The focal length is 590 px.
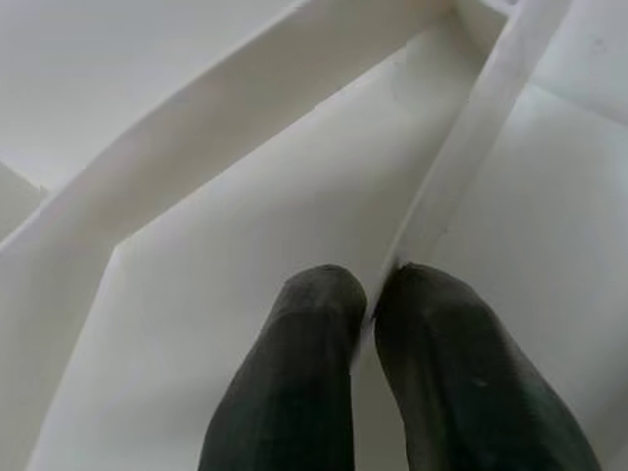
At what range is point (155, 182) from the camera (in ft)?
0.432

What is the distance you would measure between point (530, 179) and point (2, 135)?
0.138 m

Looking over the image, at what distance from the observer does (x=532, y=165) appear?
0.357ft

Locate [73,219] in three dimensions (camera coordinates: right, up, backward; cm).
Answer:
(-5.4, 0.4, -13.3)

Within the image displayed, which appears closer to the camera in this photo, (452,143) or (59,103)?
(452,143)

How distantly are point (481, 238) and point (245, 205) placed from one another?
0.174ft

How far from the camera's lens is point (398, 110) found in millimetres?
122

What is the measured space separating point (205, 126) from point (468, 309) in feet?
0.241

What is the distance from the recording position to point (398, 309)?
83 millimetres

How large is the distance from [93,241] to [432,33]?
89 millimetres

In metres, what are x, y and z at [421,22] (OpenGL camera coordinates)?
(0.021, 0.042, -0.117)

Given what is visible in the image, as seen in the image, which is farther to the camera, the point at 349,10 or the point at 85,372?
the point at 85,372

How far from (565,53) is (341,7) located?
4.2cm

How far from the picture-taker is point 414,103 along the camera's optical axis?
0.120 metres

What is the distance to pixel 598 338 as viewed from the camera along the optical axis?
9.8 centimetres

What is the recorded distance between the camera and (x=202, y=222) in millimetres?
137

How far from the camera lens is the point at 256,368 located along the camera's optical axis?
0.227 ft

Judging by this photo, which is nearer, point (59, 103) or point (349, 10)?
point (349, 10)

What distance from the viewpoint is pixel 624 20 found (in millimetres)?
103

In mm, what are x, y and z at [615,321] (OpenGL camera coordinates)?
(52, -15, -98)
